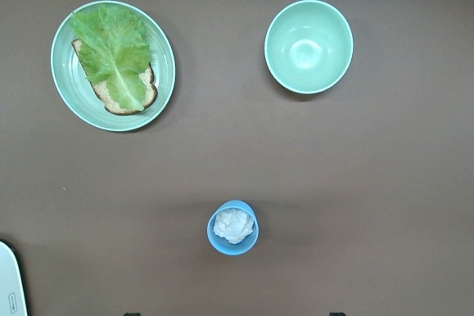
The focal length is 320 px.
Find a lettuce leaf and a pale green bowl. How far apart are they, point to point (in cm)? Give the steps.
Lettuce leaf: pixel (115, 53), depth ≈ 49.5 cm
Pale green bowl: pixel (309, 42), depth ≈ 51.8 cm
Gap across the image ≈ 31.0 cm
Depth gap = 51.8 - 49.5 = 2.3 cm
Total distance = √(gap across the image² + depth gap²) = √(31.0² + 2.3²) = 31.1 cm
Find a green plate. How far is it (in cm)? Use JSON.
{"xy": [76, 92], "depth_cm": 52.5}
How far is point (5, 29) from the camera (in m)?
0.517
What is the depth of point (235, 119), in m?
0.552
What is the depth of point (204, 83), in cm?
53.8
